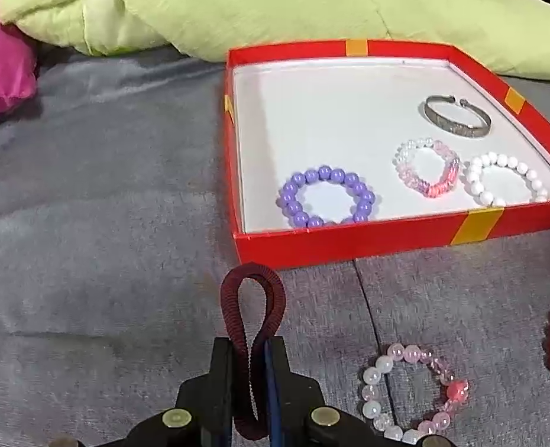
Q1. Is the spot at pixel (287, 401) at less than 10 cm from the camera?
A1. yes

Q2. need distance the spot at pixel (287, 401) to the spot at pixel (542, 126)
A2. Roughly 31.1 cm in a straight line.

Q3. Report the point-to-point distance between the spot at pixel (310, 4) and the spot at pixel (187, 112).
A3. 18.0 cm or so.

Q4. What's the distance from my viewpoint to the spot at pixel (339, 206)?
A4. About 21.6 cm from the camera.

